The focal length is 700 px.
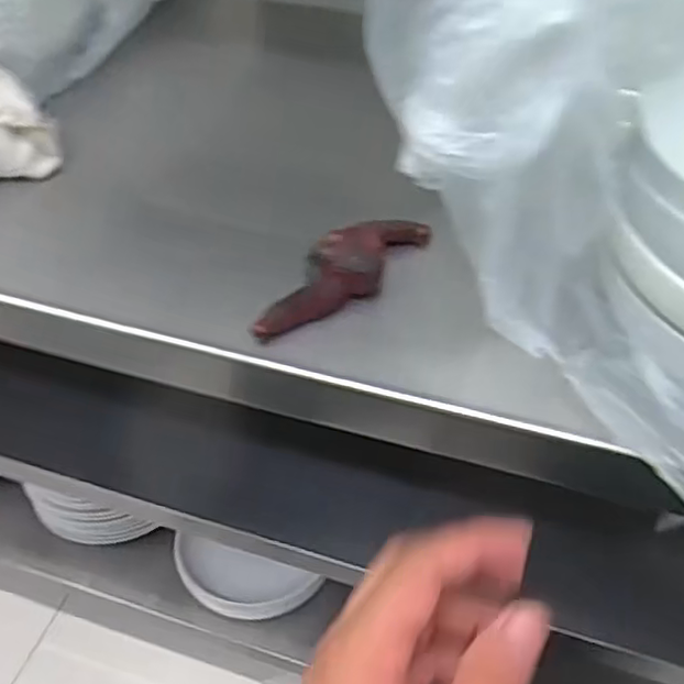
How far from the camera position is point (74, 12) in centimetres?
58.2

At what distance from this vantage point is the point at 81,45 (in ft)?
1.968

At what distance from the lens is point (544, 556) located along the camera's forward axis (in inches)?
28.80

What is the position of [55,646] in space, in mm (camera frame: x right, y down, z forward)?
(-468, 496, 1138)

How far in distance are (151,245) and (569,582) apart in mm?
618

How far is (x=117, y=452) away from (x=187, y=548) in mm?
279

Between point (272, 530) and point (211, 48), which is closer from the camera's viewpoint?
point (272, 530)

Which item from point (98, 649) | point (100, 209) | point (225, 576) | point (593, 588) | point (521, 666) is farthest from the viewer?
point (98, 649)

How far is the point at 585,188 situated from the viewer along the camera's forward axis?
1.090ft

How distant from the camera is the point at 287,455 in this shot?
74.7 cm

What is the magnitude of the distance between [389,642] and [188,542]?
77.5cm

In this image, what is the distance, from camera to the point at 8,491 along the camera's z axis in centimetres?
106.4

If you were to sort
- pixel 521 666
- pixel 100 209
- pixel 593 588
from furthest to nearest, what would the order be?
pixel 100 209 > pixel 593 588 > pixel 521 666

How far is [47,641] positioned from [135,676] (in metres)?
0.188

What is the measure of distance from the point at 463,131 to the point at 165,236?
2.179ft

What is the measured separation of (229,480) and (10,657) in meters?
0.679

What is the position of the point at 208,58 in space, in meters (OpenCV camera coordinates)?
(-0.161, -0.341, 0.838)

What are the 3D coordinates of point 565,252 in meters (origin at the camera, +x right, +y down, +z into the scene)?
(0.115, -0.046, 0.360)

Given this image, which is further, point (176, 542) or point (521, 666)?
point (176, 542)

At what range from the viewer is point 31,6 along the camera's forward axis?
54.4cm

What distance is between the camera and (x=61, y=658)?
1.119 meters

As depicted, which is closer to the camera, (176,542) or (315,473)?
(315,473)

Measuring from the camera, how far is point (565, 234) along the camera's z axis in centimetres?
35.3
